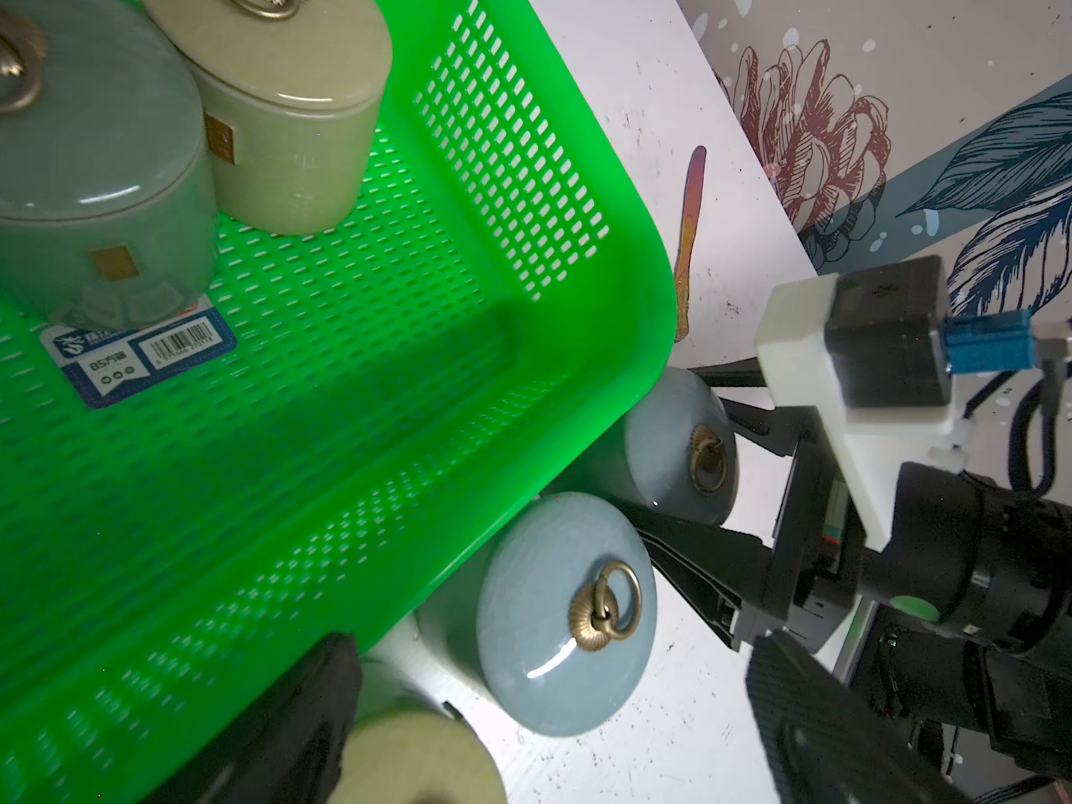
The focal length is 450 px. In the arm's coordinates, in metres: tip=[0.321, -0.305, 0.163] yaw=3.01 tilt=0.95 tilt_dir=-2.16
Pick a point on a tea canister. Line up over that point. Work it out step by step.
Tea canister: at (66, 174)
Going straight down, the gripper lands at: (392, 605)
Error right in the picture ~ -0.118 m
Error up in the picture ~ 0.106 m
Picture right, in the arm's axes = (cos(yaw), sin(yaw)) = (cos(3.01), sin(3.01)) = (-0.991, 0.131)
Picture up, in the arm's axes = (-sin(yaw), cos(yaw)) = (-0.131, -0.991)
Move = error right * picture right + error up * picture up = -0.118 * (-0.991, 0.131) + 0.106 * (-0.131, -0.991) = (0.103, -0.121) m
New position = tip + move = (0.321, -0.305) + (0.103, -0.121) = (0.424, -0.426) m
Length of the move = sqrt(0.103**2 + (-0.121)**2) = 0.159 m
Already lined up (within 0.02 m)? 0.159 >= 0.02, so no
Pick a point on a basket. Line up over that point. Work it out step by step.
Basket: at (151, 540)
Going straight down, the gripper lands at: (392, 605)
Error right in the picture ~ -0.094 m
Error up in the picture ~ 0.025 m
Picture right, in the arm's axes = (cos(yaw), sin(yaw)) = (cos(3.01), sin(3.01)) = (-0.991, 0.131)
Picture up, in the arm's axes = (-sin(yaw), cos(yaw)) = (-0.131, -0.991)
Move = error right * picture right + error up * picture up = -0.094 * (-0.991, 0.131) + 0.025 * (-0.131, -0.991) = (0.090, -0.037) m
New position = tip + move = (0.321, -0.305) + (0.090, -0.037) = (0.411, -0.342) m
Length of the move = sqrt(0.090**2 + (-0.037)**2) = 0.097 m
Already lined up (within 0.02 m)? 0.097 >= 0.02, so no
